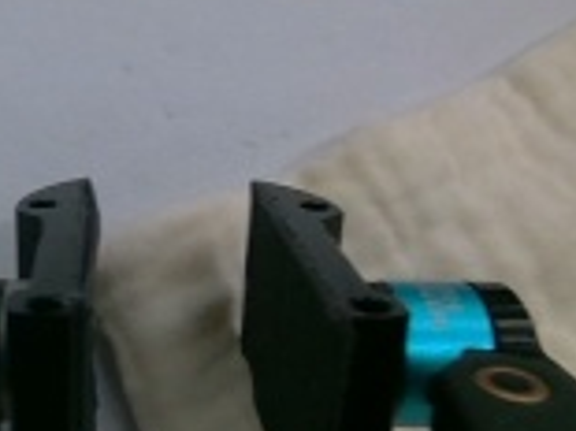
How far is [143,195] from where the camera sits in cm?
12.2

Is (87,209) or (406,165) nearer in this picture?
(87,209)

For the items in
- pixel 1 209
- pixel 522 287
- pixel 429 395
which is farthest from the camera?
pixel 522 287

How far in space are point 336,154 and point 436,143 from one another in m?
0.019

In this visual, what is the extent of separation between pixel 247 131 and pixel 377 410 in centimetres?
6.9

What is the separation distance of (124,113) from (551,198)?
7.2cm

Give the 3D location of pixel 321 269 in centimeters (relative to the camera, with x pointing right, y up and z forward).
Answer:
(0.3, -0.5, 8.1)

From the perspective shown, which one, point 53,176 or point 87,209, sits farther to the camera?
point 53,176

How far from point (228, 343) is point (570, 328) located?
0.177ft

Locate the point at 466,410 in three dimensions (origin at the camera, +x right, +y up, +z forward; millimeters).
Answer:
(14, -16, 70)

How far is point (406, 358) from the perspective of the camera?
78 mm

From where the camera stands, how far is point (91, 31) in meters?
0.134

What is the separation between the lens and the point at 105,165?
0.122m

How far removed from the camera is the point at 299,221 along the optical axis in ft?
0.296

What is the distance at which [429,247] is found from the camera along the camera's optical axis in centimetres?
13.4

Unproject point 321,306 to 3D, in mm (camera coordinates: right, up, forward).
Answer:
(3, -8, 76)

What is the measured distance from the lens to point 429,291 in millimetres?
84

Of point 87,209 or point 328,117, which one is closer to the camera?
point 87,209

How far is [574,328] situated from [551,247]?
14 millimetres

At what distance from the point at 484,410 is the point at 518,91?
3.88 inches

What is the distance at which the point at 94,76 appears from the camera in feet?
0.426

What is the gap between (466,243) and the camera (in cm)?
13.7

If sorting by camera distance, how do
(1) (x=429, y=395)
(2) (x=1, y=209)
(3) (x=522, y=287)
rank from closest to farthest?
(1) (x=429, y=395), (2) (x=1, y=209), (3) (x=522, y=287)
